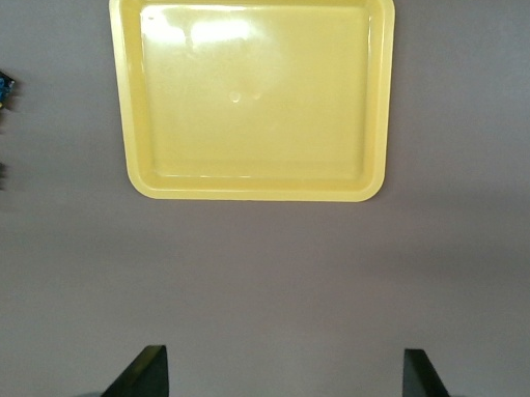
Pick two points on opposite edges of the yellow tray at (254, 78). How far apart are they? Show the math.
Actual span ≈ 33.5 cm
Edge pixels: (118, 86), (389, 90)
Span in pixels = √((389 − 118)² + (90 − 86)²) = 271 px
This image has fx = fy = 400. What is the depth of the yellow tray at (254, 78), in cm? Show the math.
Distance = focal length × actual span ÷ span in pixels = 400 × 33.5 ÷ 271 = 49.4 cm
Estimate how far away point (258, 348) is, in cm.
62.2
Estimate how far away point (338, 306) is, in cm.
60.2
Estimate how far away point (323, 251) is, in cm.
57.8
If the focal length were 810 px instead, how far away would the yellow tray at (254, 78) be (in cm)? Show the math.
Distance = focal length × actual span ÷ span in pixels = 810 × 33.5 ÷ 271 = 100.1 cm
